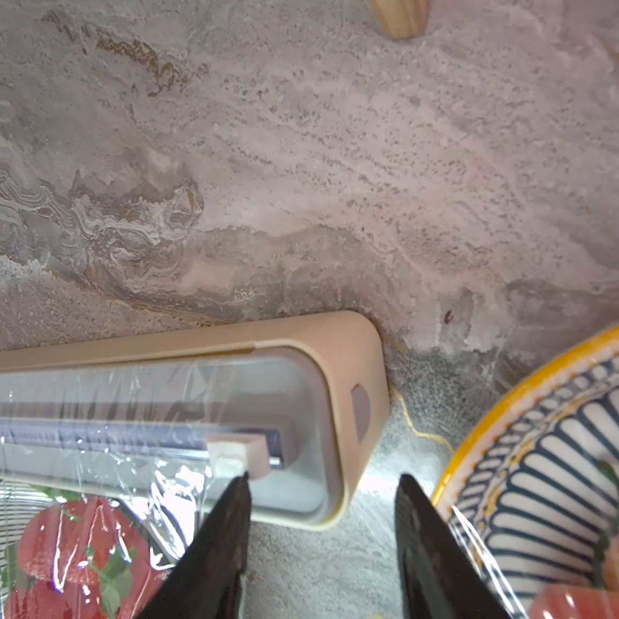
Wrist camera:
**Question:** Is the bowl @ (618, 419) within 4 cm of the gripper's line of approach? Format: JSON
**Answer:** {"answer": false}

